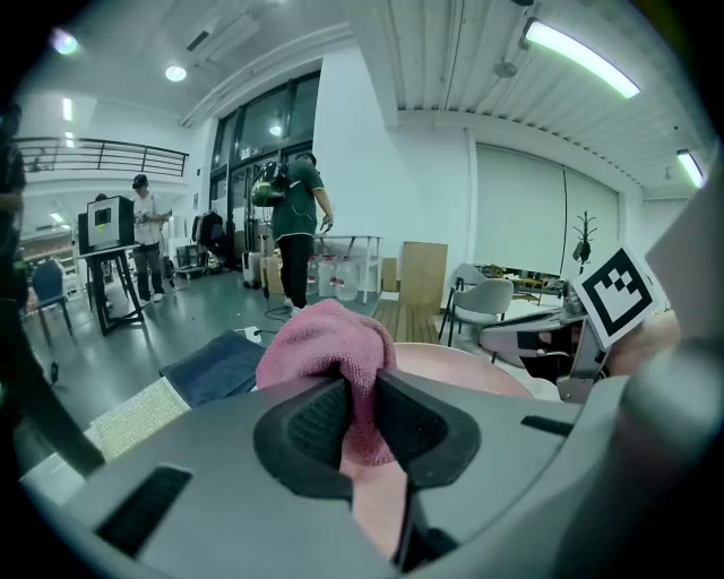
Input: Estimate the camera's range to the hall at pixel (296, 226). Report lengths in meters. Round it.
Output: 1.4
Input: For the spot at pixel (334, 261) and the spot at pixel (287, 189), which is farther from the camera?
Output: spot at pixel (334, 261)
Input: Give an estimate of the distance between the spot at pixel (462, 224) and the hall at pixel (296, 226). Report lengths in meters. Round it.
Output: 2.1
